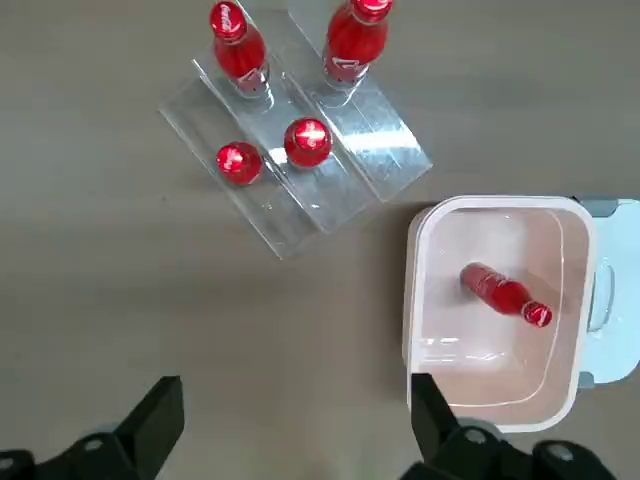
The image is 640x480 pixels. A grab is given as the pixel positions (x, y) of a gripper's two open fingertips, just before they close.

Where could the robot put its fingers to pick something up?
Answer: [[511, 321], [533, 289]]

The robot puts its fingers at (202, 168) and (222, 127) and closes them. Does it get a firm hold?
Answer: No

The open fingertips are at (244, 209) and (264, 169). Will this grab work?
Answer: No

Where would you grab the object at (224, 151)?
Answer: [[215, 171], [261, 155]]

